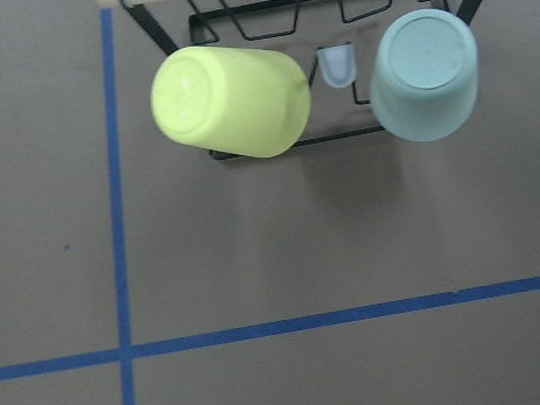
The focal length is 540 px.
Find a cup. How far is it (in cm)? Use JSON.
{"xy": [230, 100], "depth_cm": 31.2}
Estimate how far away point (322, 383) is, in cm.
42.9
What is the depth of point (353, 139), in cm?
46.8
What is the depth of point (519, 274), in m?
0.441
